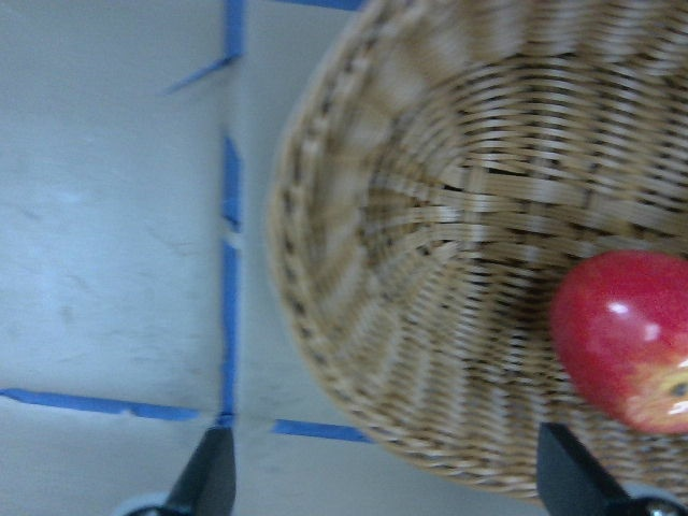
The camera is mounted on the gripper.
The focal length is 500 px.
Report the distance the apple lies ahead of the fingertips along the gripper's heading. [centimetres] ~5.2 centimeters.
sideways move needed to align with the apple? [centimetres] Right 10.3 centimeters.
